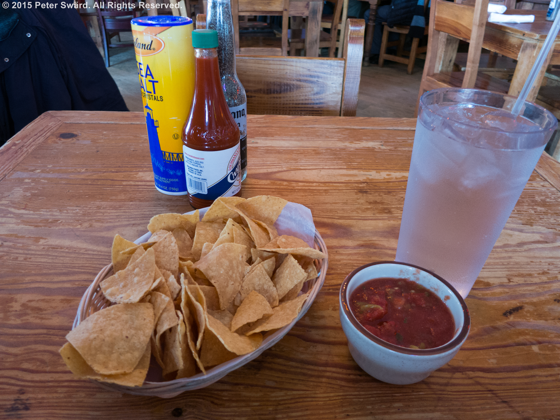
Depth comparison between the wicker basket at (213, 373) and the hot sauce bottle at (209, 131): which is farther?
hot sauce bottle
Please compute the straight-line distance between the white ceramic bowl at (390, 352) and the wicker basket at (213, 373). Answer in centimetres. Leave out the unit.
12.4
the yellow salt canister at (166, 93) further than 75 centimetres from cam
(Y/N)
N
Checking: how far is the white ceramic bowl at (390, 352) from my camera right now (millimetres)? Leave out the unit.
333
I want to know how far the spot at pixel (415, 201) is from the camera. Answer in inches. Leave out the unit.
17.3
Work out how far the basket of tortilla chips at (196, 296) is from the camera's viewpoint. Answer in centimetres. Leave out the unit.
37.7
